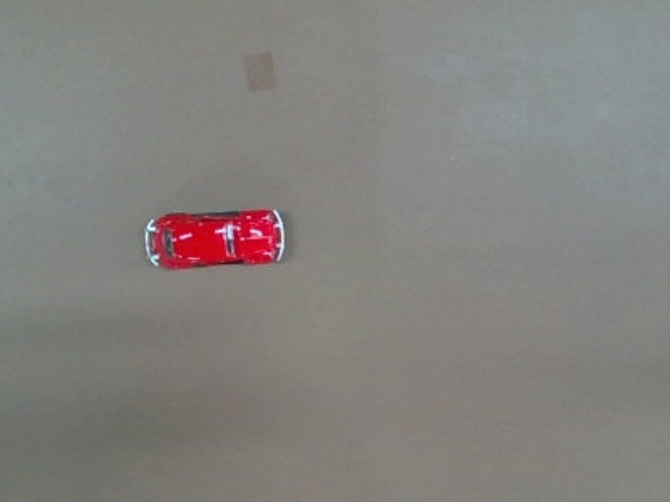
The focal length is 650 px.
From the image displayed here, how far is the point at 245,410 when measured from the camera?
1.904ft

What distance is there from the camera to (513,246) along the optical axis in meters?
0.567

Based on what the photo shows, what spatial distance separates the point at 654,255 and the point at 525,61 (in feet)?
0.666

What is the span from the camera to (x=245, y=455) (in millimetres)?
584

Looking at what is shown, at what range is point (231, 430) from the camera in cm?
58.2

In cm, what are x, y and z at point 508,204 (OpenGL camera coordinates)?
(14.9, 3.9, -56.4)

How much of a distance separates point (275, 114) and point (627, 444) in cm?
43.5

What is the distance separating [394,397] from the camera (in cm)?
58.0

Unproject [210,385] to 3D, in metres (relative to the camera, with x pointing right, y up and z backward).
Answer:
(-0.113, -0.122, -0.578)

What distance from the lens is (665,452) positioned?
1.931 feet

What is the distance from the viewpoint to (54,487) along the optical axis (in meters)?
0.585

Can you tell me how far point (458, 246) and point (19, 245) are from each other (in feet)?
1.252

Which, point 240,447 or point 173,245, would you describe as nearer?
point 173,245

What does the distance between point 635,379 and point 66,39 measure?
0.575 meters

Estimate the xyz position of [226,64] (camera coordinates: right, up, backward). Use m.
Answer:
(-0.090, 0.154, -0.549)

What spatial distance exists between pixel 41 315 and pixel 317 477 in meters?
0.288

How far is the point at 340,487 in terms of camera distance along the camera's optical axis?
1.931ft

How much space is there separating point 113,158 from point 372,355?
28.2cm

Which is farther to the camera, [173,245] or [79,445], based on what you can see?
[79,445]

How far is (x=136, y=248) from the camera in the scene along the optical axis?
0.564 metres
